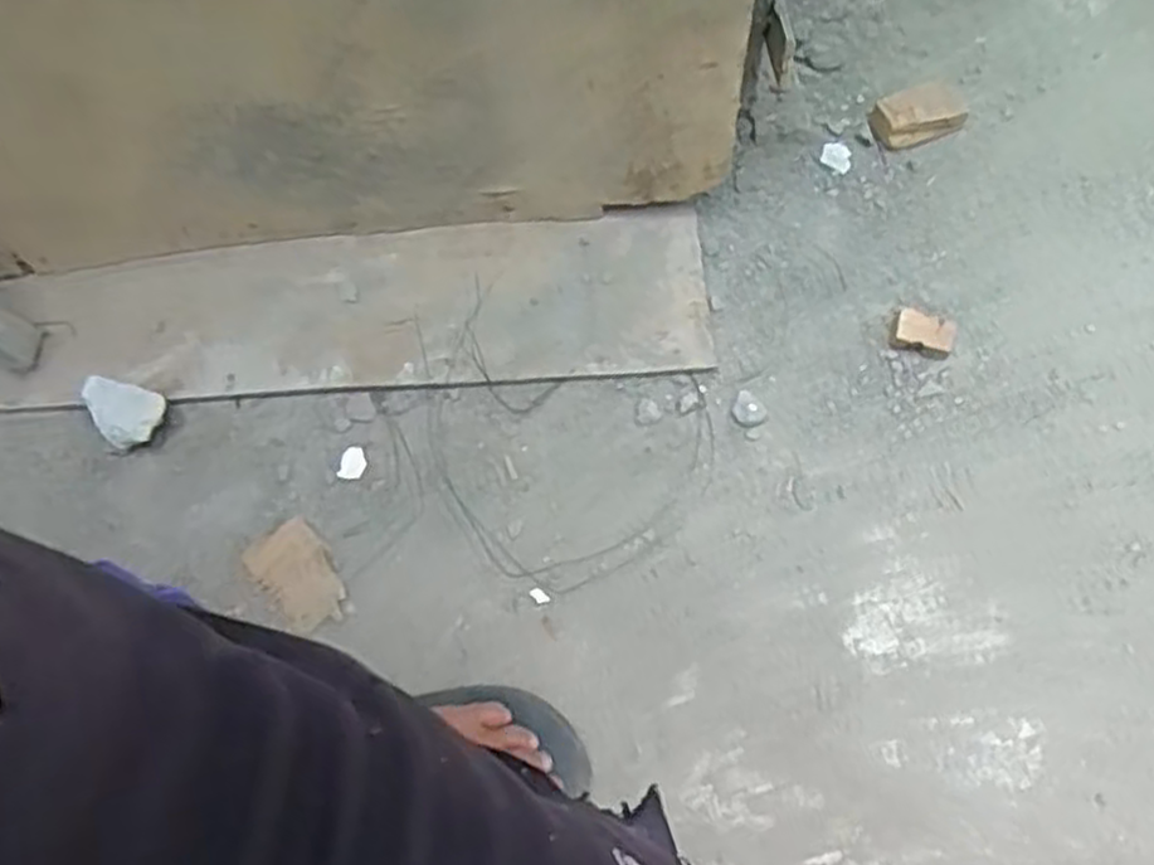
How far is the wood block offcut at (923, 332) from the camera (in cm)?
82.3
